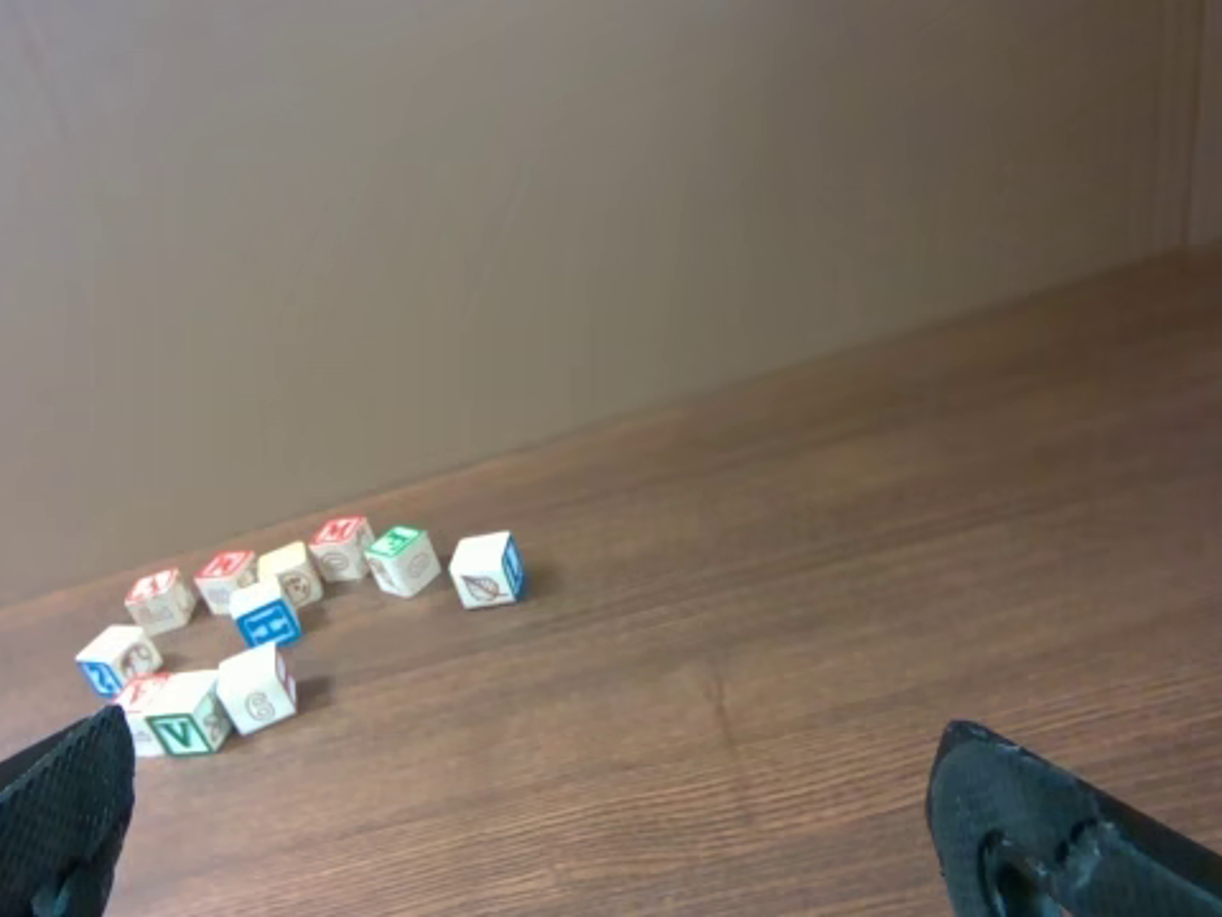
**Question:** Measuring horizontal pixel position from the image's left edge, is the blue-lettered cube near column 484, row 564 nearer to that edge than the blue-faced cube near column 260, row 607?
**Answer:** no

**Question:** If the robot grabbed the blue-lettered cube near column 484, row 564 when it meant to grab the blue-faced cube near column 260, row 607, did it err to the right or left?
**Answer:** right

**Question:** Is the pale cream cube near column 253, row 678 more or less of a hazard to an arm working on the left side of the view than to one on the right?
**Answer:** more

